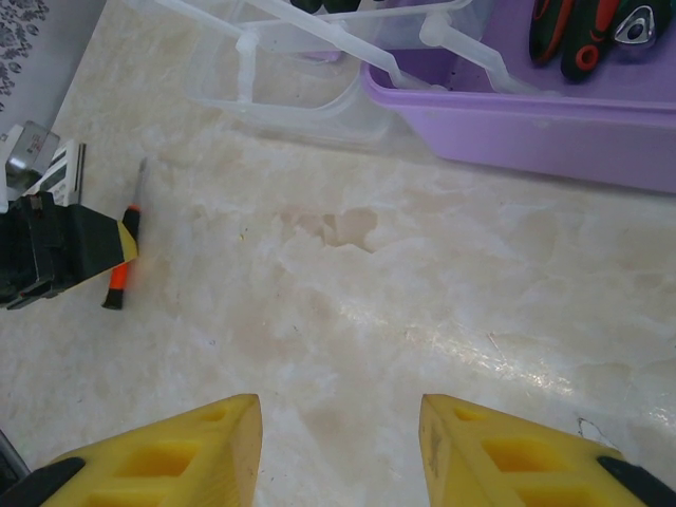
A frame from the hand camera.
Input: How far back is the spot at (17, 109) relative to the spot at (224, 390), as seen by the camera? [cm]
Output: 30.6 centimetres
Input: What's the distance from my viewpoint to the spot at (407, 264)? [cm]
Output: 23.2 centimetres
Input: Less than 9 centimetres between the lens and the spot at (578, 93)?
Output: no
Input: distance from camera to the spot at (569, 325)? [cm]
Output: 18.3 centimetres
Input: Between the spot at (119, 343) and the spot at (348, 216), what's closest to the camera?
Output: the spot at (348, 216)
